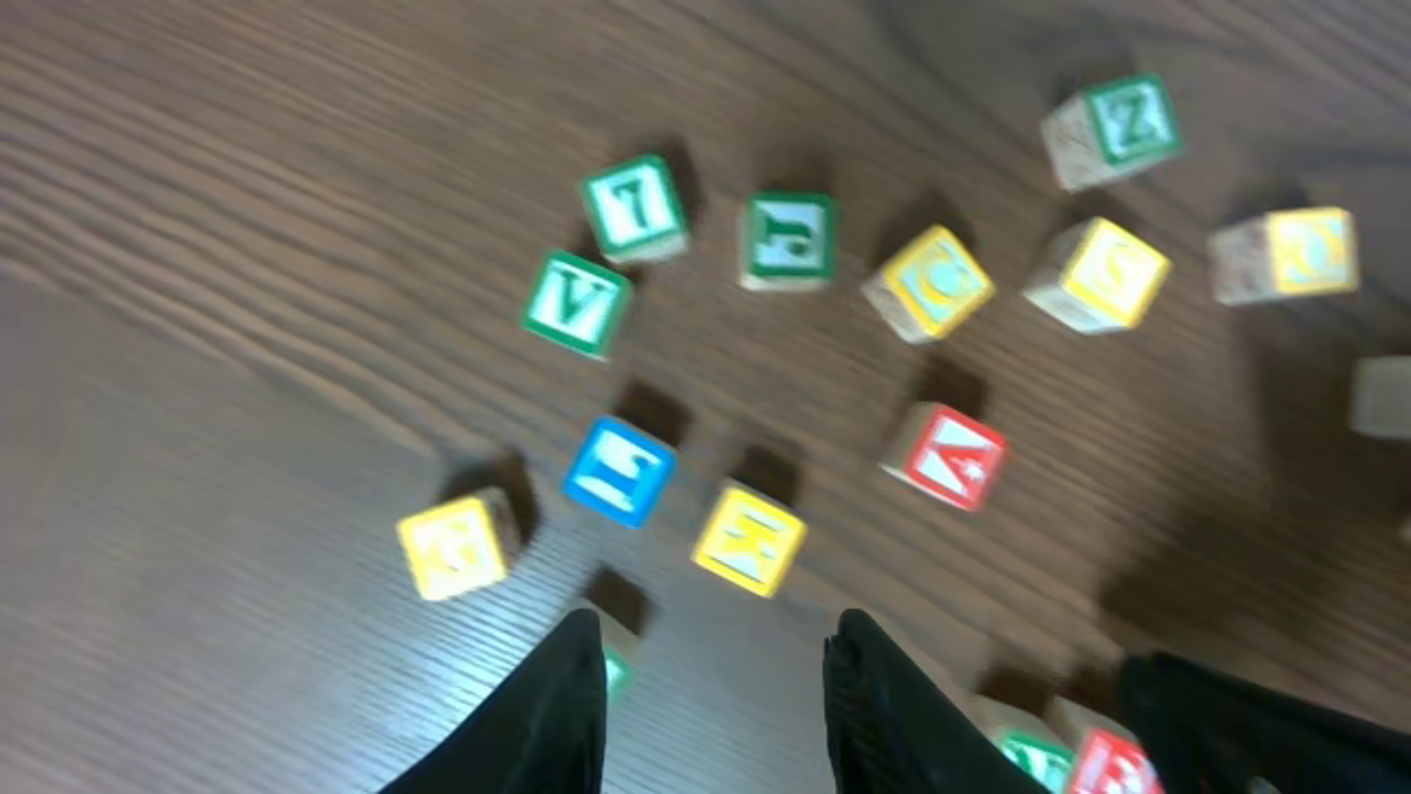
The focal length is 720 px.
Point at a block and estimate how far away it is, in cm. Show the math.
Position in the image: (929, 287)
Edges: (889, 321), (968, 254)
Size in the image = √((968 - 889)² + (321 - 254)²) = 104 px
Physical size ≈ 3.7 cm
Depth = focal length · physical size / size in the image = 720 · 3.7 / 104 = 25.6 cm
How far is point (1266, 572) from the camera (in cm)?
29.1
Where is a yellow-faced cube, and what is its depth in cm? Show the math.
Position in the image: (752, 539)
Edges: (729, 580), (770, 499)
Size in the image = √((770 - 729)² + (580 - 499)²) = 91 px
Physical size ≈ 3.2 cm
Depth = focal length · physical size / size in the image = 720 · 3.2 / 91 = 25.3 cm
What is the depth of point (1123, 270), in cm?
25.8
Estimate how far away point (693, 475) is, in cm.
28.3
